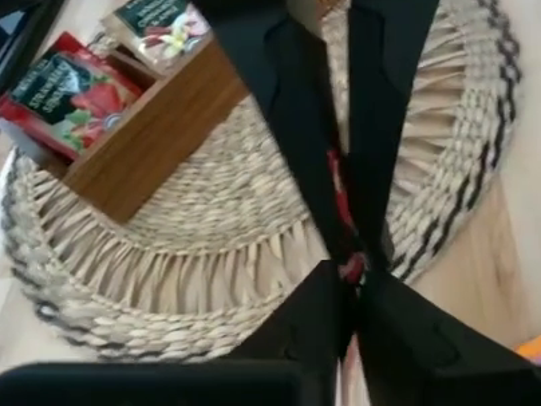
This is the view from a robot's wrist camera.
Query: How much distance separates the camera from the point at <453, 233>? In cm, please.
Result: About 20.2 centimeters.
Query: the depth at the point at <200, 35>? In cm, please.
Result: About 28.8 centimeters.
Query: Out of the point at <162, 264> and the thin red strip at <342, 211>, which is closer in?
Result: The thin red strip at <342, 211>.
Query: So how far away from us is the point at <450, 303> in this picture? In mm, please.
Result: About 189 millimeters.
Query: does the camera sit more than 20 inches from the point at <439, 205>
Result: No.
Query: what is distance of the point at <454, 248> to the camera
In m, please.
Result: About 0.201 meters.
